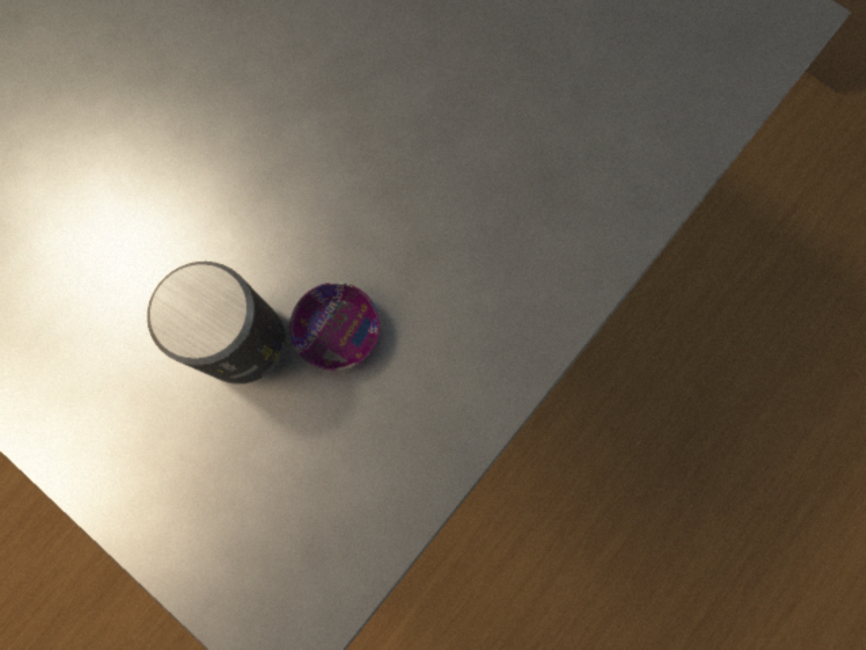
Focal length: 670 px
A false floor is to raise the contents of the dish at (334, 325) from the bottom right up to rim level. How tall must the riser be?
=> 2 centimeters
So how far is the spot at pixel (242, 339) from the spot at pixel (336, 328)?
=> 12 centimeters
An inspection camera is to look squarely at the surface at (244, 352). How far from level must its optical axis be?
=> 0°
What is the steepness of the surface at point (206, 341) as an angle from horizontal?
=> 0°
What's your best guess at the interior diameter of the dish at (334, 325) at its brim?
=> 7 centimeters
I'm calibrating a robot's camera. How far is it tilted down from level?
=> 78°
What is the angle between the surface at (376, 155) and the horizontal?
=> 0°
